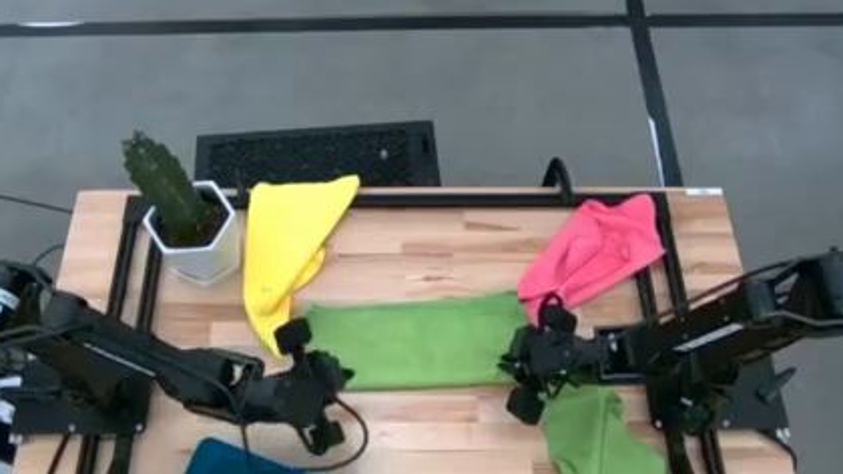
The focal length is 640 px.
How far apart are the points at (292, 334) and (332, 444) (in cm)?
16.2
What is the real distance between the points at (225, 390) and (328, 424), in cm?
15.8
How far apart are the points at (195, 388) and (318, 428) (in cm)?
19.5
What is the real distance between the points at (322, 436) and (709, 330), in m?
0.509
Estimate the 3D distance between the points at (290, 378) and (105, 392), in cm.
31.5
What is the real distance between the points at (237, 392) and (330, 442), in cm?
16.0
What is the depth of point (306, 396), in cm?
77.4
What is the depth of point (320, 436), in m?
0.879
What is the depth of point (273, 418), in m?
0.765
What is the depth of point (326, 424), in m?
0.872
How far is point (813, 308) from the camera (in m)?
0.704
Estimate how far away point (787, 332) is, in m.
0.750
